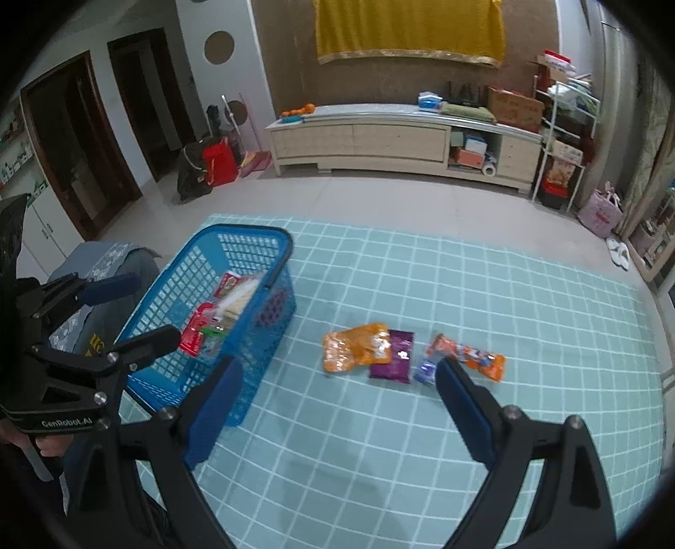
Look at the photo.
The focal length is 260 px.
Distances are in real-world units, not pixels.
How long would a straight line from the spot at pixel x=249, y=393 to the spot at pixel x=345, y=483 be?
It comes to 16.6cm.
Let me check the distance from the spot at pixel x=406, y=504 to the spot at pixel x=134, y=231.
My estimate is 241.5cm.
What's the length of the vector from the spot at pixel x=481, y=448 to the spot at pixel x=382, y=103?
It's about 182.1cm.
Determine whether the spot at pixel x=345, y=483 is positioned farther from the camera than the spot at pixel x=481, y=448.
yes
